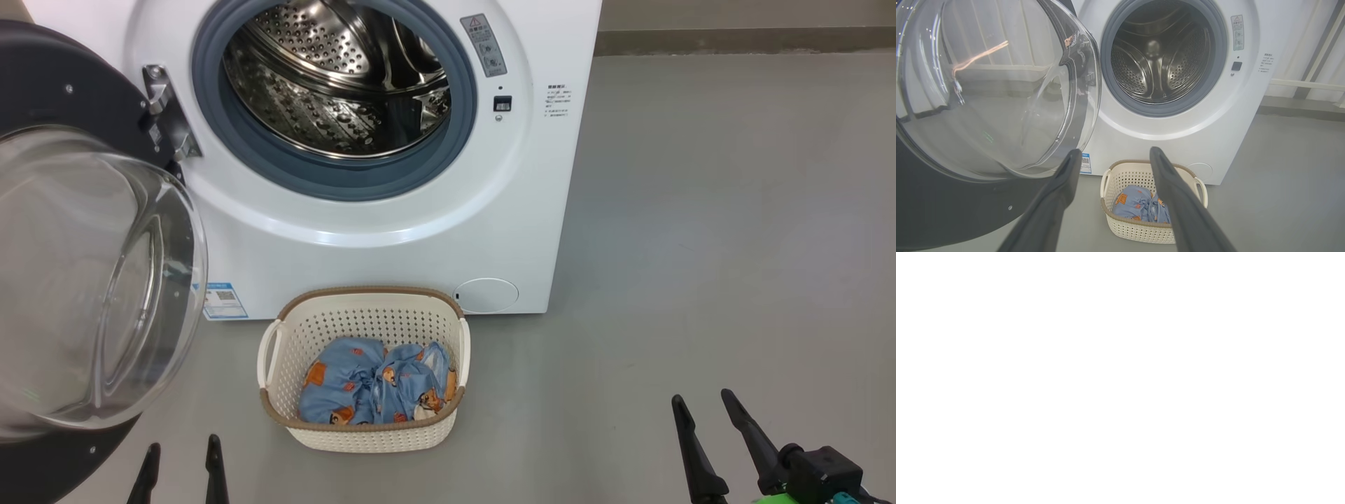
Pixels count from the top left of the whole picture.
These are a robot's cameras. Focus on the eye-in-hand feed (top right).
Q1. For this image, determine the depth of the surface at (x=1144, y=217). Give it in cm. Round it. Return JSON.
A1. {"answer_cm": 51}

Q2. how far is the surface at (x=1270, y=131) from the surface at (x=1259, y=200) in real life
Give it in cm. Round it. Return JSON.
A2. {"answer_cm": 61}

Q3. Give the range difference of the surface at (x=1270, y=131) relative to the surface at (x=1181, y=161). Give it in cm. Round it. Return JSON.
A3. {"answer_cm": 41}

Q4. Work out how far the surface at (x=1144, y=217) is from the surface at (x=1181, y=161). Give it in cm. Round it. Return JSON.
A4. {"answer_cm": 22}

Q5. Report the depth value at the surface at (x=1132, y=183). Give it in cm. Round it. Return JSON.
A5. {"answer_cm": 64}

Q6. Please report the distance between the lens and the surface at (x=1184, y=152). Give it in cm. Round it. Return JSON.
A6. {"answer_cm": 59}

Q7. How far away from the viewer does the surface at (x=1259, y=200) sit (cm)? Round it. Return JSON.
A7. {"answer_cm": 61}

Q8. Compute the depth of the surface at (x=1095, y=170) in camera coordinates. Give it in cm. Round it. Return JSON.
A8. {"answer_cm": 68}

